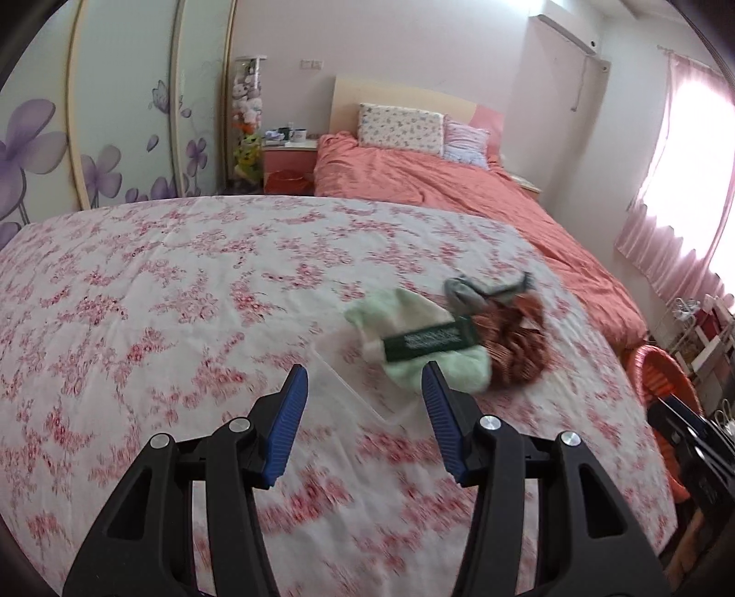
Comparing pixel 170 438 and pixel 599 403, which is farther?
pixel 599 403

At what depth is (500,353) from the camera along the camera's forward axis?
188mm

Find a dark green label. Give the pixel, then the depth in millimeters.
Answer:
(416, 342), 184 millimeters

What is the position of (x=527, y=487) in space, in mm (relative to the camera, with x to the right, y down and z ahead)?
(111, 129, 140)

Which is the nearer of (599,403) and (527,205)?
(599,403)

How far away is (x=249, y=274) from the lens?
26.0 centimetres

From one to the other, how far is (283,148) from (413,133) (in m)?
0.953

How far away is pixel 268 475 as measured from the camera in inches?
2.42

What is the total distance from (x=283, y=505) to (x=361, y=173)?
143.7 centimetres

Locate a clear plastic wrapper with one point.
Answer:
(348,386)

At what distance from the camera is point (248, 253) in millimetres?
285

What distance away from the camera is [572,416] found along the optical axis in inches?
7.33

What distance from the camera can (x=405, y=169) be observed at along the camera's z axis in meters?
1.534

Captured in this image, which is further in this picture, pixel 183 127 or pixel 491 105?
pixel 491 105

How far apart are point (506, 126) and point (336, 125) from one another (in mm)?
1564

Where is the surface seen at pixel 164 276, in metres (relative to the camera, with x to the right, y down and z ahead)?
(-0.207, -0.024, 0.237)

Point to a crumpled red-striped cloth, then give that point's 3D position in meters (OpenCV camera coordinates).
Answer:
(517, 349), at (0.119, 0.039, 0.198)

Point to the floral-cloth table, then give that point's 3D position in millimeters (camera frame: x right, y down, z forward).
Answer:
(183, 299), at (-167, -1, 221)

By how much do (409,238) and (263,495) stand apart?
0.322 metres

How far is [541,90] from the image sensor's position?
1.757 metres

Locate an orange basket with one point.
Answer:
(662, 386)

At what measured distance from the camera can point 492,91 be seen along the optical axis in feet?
5.954
